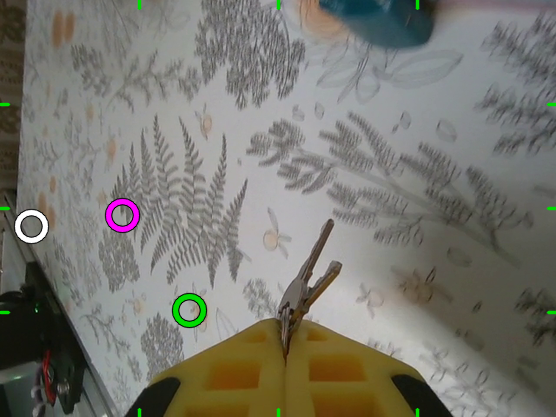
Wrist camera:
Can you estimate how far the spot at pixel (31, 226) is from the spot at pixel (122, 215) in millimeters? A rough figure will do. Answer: 294
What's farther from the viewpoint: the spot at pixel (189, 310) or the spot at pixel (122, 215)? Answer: spot at pixel (122, 215)
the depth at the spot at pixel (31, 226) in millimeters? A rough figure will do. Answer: 450
